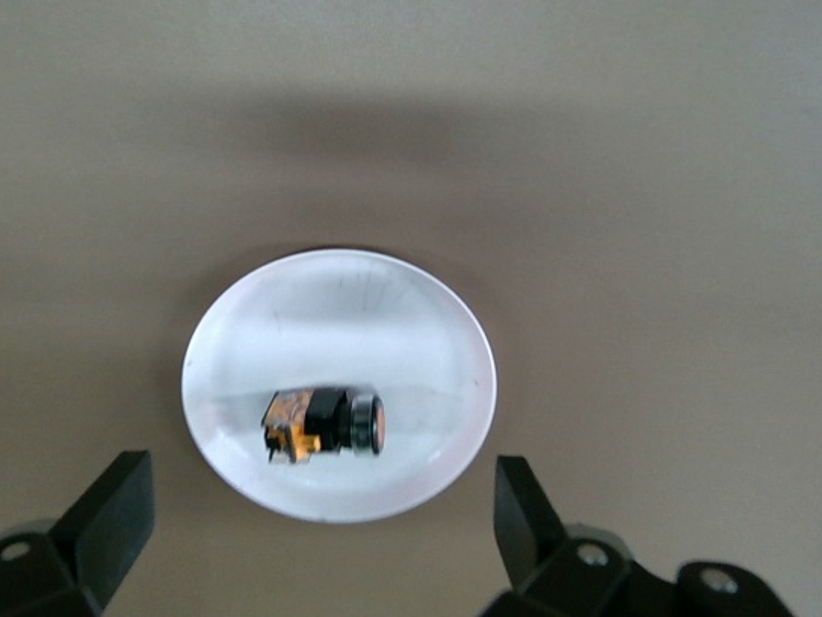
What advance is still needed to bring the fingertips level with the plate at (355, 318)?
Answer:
Still 18.4 centimetres.
